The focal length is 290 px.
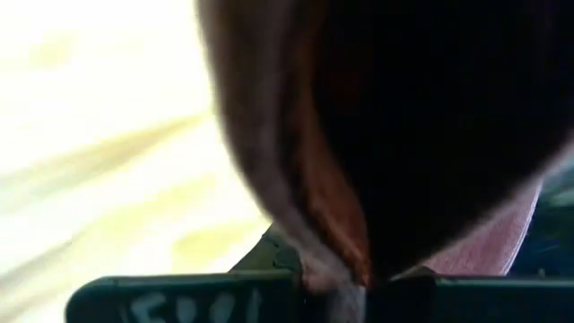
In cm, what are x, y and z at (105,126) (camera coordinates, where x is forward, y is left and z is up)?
(19.6, 12.6, 2.6)

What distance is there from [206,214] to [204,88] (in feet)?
0.336

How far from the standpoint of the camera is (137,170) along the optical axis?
0.210 meters

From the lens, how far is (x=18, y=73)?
0.561 ft

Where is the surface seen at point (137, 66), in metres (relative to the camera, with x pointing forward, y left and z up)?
(0.203, 0.107, 0.068)

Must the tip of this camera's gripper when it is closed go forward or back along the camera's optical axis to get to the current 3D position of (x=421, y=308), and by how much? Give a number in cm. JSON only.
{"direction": "back", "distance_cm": 6.8}

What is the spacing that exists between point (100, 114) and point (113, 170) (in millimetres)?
39

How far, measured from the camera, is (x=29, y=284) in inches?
7.24

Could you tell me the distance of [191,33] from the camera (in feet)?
0.718

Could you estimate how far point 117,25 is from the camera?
0.194m

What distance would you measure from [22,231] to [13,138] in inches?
2.29

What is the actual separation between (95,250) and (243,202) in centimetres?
11.3

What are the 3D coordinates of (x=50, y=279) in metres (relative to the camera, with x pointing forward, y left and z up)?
(0.189, 0.158, -0.076)

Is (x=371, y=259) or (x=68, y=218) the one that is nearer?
(x=371, y=259)

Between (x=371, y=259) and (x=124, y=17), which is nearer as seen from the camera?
(x=371, y=259)

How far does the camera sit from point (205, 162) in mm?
235

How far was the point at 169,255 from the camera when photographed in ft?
0.747

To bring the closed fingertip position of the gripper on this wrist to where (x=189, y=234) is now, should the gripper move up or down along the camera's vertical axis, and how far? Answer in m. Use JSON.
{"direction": "down", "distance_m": 0.038}

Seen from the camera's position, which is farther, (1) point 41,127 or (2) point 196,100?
(2) point 196,100

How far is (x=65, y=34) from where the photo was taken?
180mm

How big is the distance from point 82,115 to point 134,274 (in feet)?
0.390

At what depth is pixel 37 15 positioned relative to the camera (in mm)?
173

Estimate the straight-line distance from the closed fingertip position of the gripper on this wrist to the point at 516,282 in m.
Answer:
0.076

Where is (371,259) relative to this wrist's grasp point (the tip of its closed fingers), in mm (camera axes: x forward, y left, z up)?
(-45, -8, -2)

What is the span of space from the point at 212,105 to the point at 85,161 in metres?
0.096
